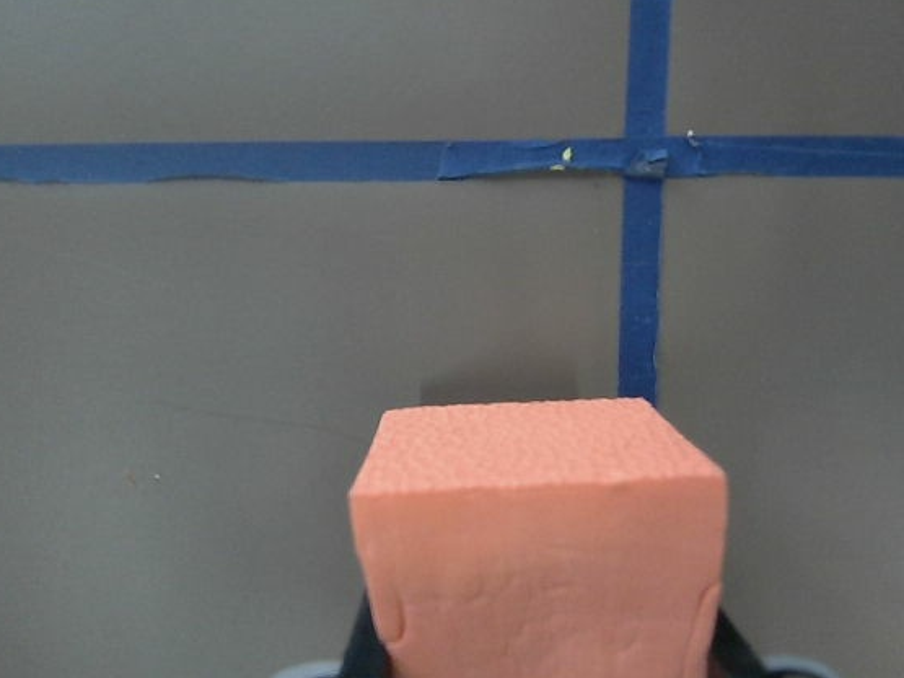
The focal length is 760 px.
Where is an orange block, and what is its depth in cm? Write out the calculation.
Position in the image: (541, 538)
Endpoints: (364, 566), (720, 566)
Apparent size = 720 - 364 = 356 px
Actual size ≈ 5.7 cm
Depth = focal length * actual size / apparent size = 760 * 5.7 / 356 = 12.2 cm
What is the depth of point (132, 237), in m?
0.189
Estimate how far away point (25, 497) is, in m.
0.194
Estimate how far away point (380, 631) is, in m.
0.122
